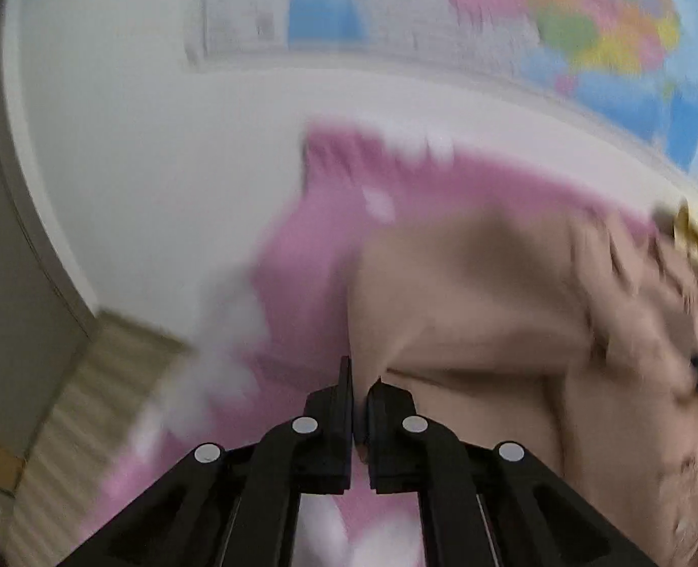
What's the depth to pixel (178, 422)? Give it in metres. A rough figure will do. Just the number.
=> 0.14
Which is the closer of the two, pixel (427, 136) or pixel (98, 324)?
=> pixel (427, 136)
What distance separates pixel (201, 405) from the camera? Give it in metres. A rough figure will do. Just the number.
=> 0.15
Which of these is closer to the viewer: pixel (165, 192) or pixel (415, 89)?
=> pixel (415, 89)
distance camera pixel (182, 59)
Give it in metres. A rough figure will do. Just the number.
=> 0.33
